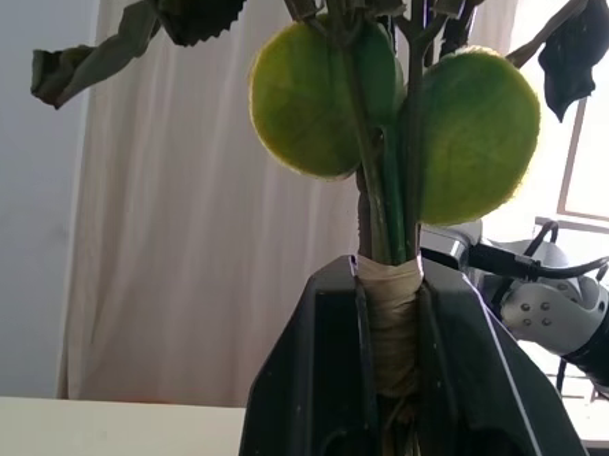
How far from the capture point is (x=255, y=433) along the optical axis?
64mm

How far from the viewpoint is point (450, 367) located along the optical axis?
0.07 m

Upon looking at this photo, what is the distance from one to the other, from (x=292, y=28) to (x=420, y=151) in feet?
0.09

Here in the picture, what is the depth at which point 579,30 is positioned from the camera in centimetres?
10.2

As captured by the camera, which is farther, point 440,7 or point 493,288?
point 493,288

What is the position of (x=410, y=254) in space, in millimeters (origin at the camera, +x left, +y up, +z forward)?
(-17, -4, 84)

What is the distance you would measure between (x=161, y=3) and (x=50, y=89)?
0.094ft

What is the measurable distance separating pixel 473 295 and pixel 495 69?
35mm

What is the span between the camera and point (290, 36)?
86 mm

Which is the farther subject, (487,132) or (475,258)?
(475,258)

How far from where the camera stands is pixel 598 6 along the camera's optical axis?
0.10 meters

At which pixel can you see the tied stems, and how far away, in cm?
(397, 322), 8.3 cm

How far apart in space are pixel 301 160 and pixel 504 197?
0.106ft

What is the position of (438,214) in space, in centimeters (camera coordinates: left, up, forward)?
(-2.1, 0.2, 8.3)

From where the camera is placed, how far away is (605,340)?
30.3 centimetres

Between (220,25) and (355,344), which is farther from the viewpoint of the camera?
(220,25)

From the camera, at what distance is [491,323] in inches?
2.98

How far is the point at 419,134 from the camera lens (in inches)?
3.14
